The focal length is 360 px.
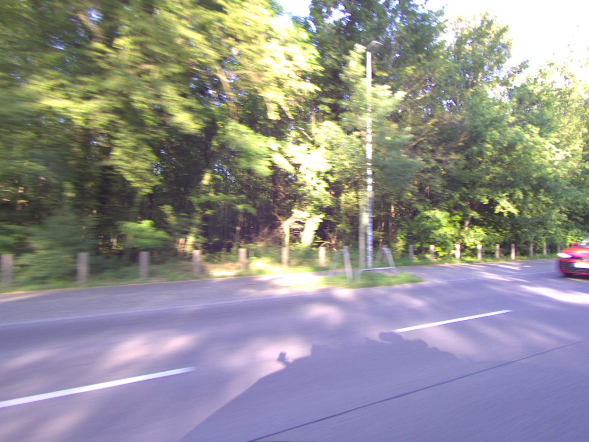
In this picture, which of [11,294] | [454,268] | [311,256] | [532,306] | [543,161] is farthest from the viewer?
[543,161]

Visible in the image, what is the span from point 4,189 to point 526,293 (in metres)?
15.1

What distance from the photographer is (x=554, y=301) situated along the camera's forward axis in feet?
24.9

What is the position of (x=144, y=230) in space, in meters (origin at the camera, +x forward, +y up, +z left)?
(11.89, -0.31, 4.99)

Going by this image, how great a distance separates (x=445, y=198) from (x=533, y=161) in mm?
4067

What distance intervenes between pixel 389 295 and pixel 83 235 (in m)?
8.91

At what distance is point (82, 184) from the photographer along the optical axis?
12.0m

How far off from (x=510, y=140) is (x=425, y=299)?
13.1m

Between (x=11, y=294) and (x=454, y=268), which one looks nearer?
(x=11, y=294)

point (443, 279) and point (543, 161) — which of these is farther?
point (543, 161)

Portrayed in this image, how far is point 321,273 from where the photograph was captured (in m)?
11.0

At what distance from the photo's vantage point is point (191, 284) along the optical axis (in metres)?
9.04

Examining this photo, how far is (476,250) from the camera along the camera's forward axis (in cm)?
1943

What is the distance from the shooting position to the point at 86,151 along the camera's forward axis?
10.8 metres

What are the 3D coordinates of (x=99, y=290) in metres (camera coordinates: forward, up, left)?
(8.32, -1.56, 4.56)

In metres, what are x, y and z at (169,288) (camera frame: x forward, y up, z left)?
(8.53, -1.55, 2.97)

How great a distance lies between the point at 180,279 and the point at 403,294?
20.1 feet

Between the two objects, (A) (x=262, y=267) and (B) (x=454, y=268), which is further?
(B) (x=454, y=268)

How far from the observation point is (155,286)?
8.84m

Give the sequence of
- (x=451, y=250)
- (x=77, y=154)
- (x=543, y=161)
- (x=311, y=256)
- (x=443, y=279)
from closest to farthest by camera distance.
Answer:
1. (x=443, y=279)
2. (x=77, y=154)
3. (x=311, y=256)
4. (x=543, y=161)
5. (x=451, y=250)

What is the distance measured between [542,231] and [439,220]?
1125 centimetres

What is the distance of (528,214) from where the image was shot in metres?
22.2

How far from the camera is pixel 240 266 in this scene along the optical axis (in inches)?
478
